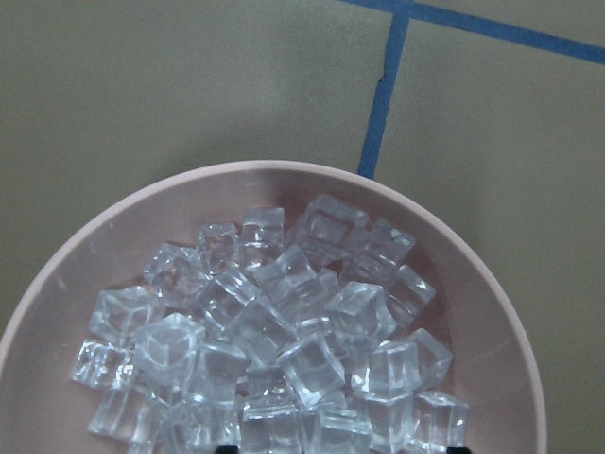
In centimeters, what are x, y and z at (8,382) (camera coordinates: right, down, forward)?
(-10.8, 5.7, 15.9)

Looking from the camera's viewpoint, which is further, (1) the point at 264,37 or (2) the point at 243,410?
(1) the point at 264,37

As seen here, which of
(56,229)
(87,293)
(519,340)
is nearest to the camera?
(519,340)

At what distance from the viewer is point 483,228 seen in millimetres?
260

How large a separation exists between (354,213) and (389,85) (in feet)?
0.36

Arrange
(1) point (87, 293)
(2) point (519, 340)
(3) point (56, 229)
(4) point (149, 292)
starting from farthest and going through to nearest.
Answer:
(3) point (56, 229) → (4) point (149, 292) → (1) point (87, 293) → (2) point (519, 340)

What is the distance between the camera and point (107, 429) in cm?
20.3

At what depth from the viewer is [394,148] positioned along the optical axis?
260 mm

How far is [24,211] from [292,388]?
0.18 m

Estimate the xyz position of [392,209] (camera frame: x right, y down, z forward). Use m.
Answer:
(0.035, -0.006, 0.171)

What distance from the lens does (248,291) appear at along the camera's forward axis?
200mm

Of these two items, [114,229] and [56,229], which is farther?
[56,229]

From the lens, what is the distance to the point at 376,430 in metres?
0.20

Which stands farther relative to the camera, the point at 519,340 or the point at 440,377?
the point at 440,377

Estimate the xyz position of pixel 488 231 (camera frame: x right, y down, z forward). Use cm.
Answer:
(11.0, 0.3, 26.0)

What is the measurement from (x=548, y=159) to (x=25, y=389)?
11.46 inches

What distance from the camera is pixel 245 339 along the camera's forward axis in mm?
198

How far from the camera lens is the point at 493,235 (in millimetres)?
261

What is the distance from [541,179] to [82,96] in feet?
0.90

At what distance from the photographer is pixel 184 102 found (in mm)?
256

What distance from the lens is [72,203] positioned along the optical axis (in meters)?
0.25

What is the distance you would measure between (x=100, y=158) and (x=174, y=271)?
94mm

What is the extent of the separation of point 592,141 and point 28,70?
1.107 ft
